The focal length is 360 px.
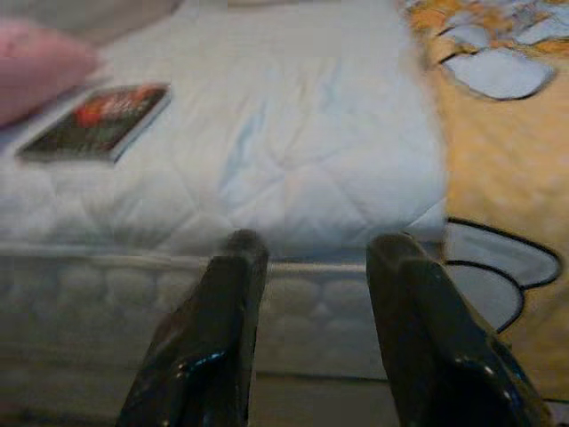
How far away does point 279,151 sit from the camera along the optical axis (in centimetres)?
44.5

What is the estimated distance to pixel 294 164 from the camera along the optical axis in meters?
0.43

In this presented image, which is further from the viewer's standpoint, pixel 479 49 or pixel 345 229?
pixel 479 49

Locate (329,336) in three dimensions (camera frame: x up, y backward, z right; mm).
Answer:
(-153, -458, 53)

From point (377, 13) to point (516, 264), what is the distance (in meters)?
0.77

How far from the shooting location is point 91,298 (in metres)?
0.47

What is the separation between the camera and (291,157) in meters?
0.43

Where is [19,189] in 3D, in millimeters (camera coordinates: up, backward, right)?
(34, -471, -347)

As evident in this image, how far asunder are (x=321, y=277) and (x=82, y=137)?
392 millimetres

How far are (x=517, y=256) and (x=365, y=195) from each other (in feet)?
0.53

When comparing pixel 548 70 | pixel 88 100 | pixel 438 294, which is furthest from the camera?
pixel 88 100

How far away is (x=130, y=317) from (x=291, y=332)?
0.21m

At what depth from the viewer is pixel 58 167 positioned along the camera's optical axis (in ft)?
1.57

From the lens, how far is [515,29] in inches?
25.95

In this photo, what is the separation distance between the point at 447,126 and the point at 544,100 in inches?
4.73

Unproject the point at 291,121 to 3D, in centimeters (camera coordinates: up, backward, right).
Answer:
(12.6, -49.4, 0.6)

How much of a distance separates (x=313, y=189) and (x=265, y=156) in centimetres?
8.2

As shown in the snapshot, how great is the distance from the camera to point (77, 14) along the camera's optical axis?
0.96m

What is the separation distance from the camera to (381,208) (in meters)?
0.38

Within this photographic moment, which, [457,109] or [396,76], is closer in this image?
[457,109]

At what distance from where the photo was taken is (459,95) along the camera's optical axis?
0.46m

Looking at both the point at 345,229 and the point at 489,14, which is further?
the point at 489,14

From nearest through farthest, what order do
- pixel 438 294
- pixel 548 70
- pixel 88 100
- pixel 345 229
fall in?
pixel 438 294 → pixel 345 229 → pixel 548 70 → pixel 88 100
